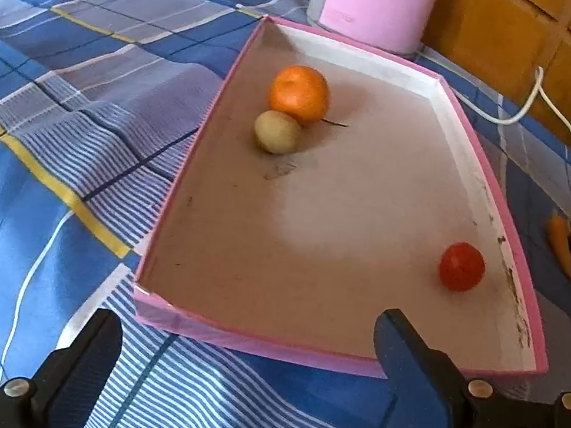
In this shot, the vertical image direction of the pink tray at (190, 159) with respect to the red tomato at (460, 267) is up.
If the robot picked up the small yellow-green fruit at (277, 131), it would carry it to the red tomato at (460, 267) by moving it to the right in the frame.
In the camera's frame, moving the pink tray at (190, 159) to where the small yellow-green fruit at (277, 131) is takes 4 centimeters to the right, 2 centimeters up and 4 centimeters forward.
